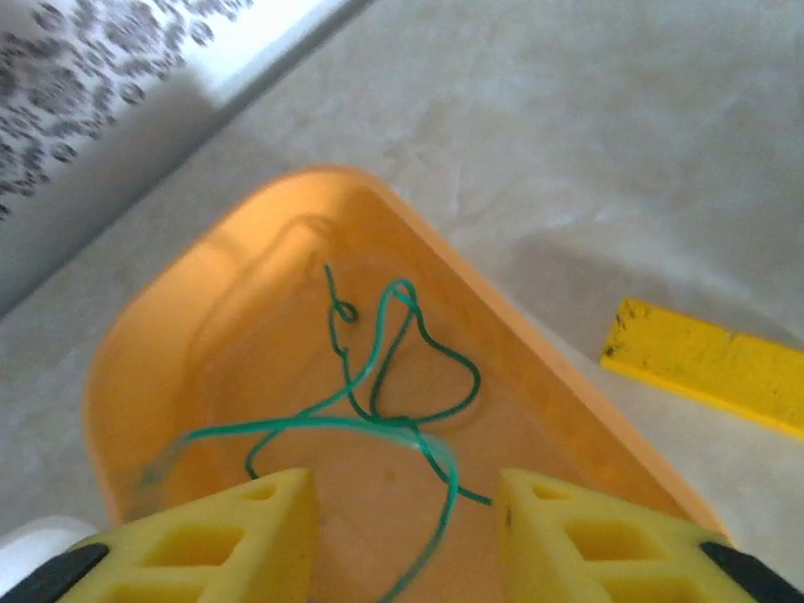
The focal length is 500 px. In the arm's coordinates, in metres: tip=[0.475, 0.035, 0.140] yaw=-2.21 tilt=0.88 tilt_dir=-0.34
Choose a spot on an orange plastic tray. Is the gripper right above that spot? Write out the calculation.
Orange plastic tray: at (221, 342)
Spot straight below the gripper: (507, 497)
Gap right in the picture ≈ -0.140 m
Gap up in the picture ≈ 0.078 m
Picture right, in the arm's axes = (cos(yaw), sin(yaw)) = (cos(-2.21), sin(-2.21)) = (-0.597, -0.803)
Picture up, in the arm's axes = (-sin(yaw), cos(yaw)) = (0.803, -0.597)
Move = gap right × picture right + gap up × picture up = -0.140 × (-0.597, -0.803) + 0.078 × (0.803, -0.597) = (0.146, 0.066) m
Target = tip + move = (0.475, 0.035) + (0.146, 0.066) = (0.621, 0.101) m
Length of the move = √(0.146² + 0.066²) = 0.160 m
Lined up (within 0.02 m)? 0.160 ≥ 0.02, so no
